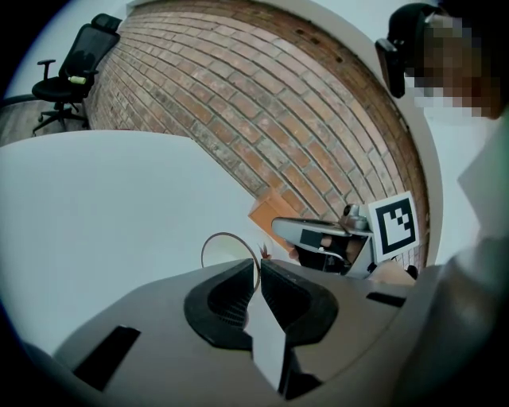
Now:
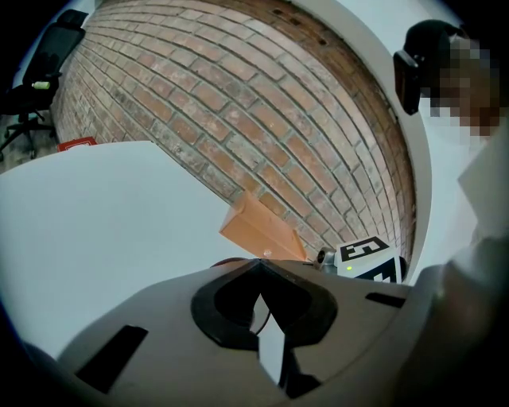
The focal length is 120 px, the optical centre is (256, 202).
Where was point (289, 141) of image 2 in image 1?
[310, 146]
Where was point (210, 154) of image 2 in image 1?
[243, 153]
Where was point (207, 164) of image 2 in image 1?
[239, 162]
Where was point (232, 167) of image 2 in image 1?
[260, 165]
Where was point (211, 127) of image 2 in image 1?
[245, 131]
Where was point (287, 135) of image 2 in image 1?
[308, 141]
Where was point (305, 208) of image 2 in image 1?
[322, 207]
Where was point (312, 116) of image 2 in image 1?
[330, 125]
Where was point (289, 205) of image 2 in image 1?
[308, 202]
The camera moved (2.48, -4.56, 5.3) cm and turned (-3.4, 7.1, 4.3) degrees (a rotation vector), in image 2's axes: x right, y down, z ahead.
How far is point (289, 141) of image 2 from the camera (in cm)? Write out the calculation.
In image 1: (310, 146)
Lens distortion: too large to triangulate
Depth by eye ~ 30.6 cm
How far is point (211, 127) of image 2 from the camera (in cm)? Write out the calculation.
In image 1: (245, 131)
Lens distortion: too large to triangulate
Depth by eye ~ 28.8 cm
